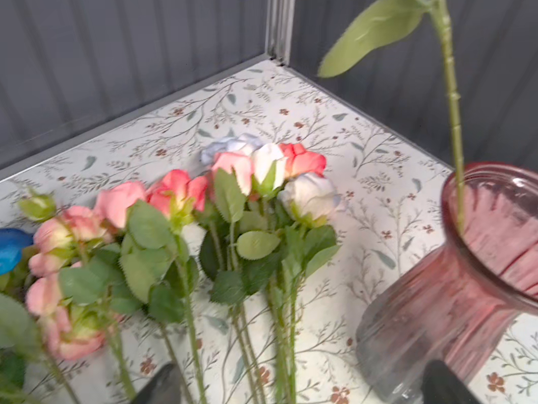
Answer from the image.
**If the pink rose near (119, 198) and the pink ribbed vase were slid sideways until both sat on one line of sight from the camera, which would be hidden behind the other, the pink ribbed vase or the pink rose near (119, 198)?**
the pink rose

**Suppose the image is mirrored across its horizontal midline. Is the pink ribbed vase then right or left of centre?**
right

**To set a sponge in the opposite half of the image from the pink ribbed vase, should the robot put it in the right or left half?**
left

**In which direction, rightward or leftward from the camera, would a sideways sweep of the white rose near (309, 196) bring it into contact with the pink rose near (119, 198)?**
leftward

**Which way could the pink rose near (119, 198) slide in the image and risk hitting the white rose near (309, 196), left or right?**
right

